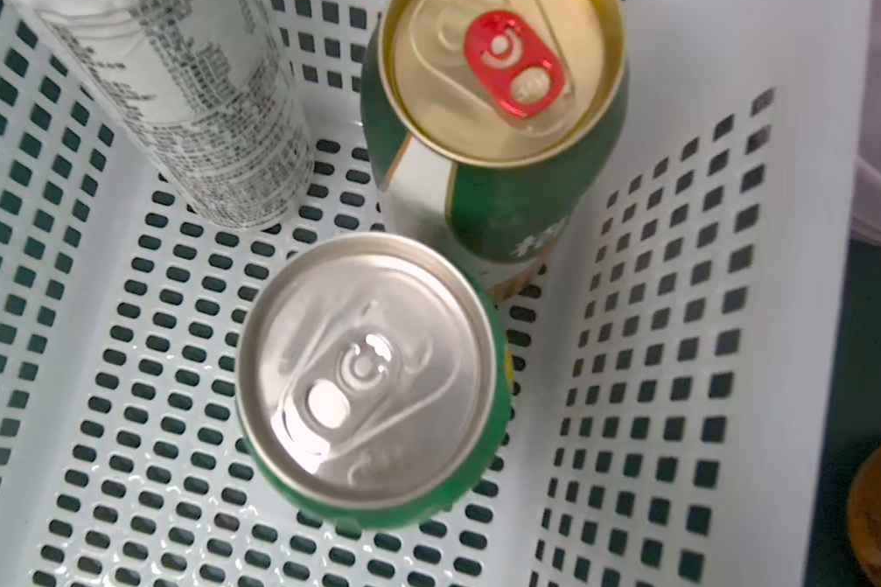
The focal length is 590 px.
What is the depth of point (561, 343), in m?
0.238
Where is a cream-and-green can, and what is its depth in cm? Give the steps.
Pixel: (496, 63)
Edges: (379, 24), (603, 166)
Size in pixels = sqrt((603 - 379)^2 + (166 - 24)^2) = 265 px
Physical size: about 6.1 cm
Distance = focal length * physical size / size in pixels = 590 * 6.1 / 265 = 13.6 cm
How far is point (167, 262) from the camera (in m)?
0.254
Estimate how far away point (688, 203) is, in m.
0.181
